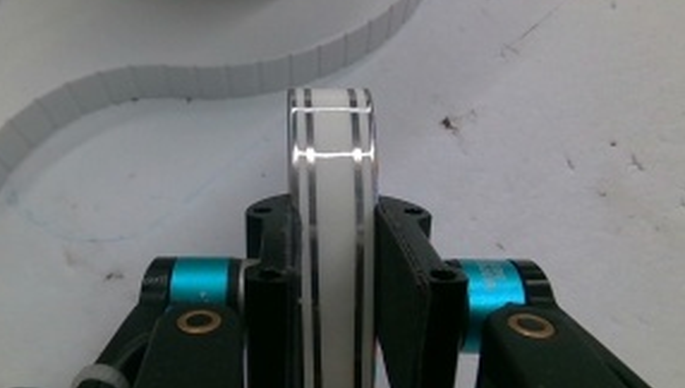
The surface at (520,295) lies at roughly 80 mm from the camera.
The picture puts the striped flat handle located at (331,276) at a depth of 90 mm.
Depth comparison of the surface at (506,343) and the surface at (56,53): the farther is the surface at (56,53).
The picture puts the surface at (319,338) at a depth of 87 mm.
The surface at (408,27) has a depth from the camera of 196 mm.
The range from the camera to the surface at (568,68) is 192 mm.
